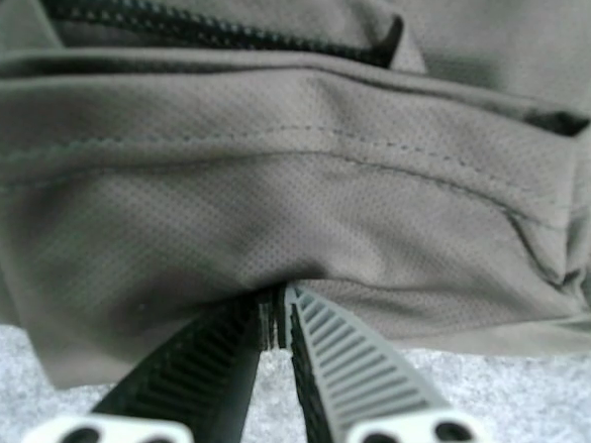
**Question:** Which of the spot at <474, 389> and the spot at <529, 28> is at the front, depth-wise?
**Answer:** The spot at <529, 28>.

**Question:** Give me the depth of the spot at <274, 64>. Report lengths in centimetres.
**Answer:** 10.5 cm.

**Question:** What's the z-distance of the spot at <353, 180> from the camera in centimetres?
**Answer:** 11.4 cm.

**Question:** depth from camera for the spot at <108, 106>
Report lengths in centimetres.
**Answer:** 10.0 cm.

